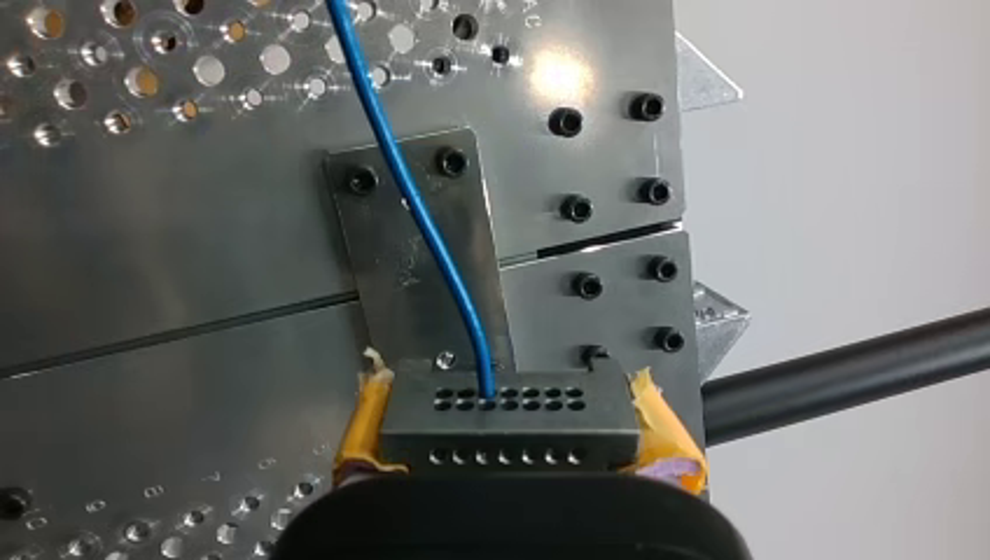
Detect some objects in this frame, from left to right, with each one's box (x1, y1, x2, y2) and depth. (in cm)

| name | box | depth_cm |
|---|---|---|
| black screw | [0, 488, 33, 520] | 23.9 |
| gray metal plate | [0, 0, 684, 366] | 22.0 |
| gray metal plate | [0, 303, 362, 560] | 24.9 |
| gray metal plate | [325, 131, 514, 371] | 24.7 |
| black screw | [346, 166, 378, 196] | 22.7 |
| black screw | [434, 147, 469, 177] | 23.2 |
| black screw | [490, 44, 511, 65] | 23.1 |
| gray metal plate | [502, 231, 703, 446] | 26.4 |
| black screw | [549, 107, 584, 138] | 24.0 |
| black screw | [560, 194, 593, 224] | 25.1 |
| black screw | [572, 273, 605, 301] | 26.1 |
| black screw | [581, 345, 609, 369] | 27.2 |
| black screw | [630, 93, 665, 121] | 24.5 |
| black screw | [637, 177, 672, 205] | 25.4 |
| black screw | [649, 257, 679, 282] | 26.4 |
| black screw | [654, 327, 686, 352] | 27.0 |
| black metal rod | [703, 308, 990, 446] | 34.0 |

